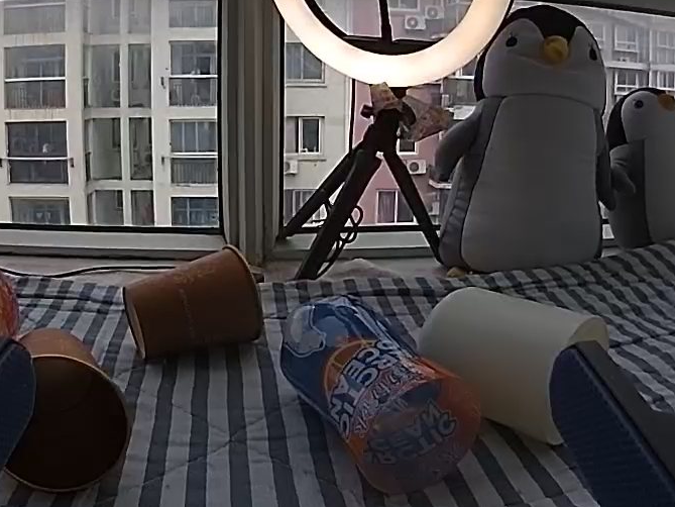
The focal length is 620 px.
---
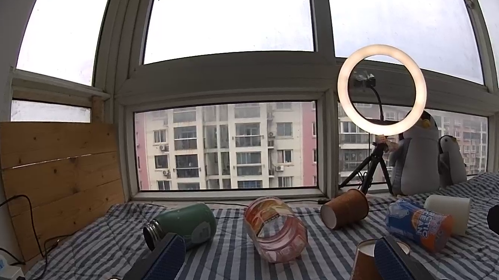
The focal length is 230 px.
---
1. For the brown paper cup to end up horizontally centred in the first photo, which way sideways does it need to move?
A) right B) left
A
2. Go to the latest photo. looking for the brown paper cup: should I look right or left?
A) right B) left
A
